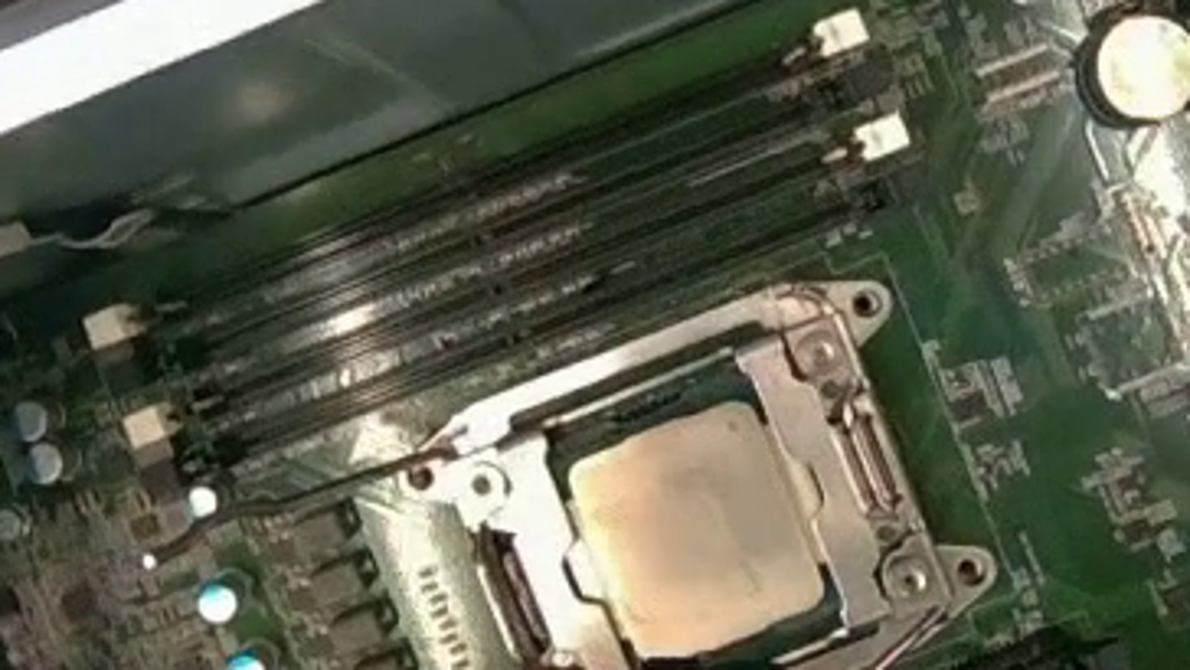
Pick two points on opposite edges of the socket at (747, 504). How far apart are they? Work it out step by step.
Actual size ≈ 8.4 cm
Edge pixels: (489, 600), (897, 450)
Apparent size = √((897 − 489)² + (600 − 450)²) = 435 px
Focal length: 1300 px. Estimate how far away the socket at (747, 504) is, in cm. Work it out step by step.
Depth = focal length × actual size ÷ apparent size = 1300 × 8.4 ÷ 435 = 25.1 cm
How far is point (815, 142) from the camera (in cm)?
25.2
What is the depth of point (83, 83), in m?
0.11
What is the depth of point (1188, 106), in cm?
24.8
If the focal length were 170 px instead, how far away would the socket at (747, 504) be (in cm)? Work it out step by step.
Depth = focal length × actual size ÷ apparent size = 170 × 8.4 ÷ 435 = 3.3 cm
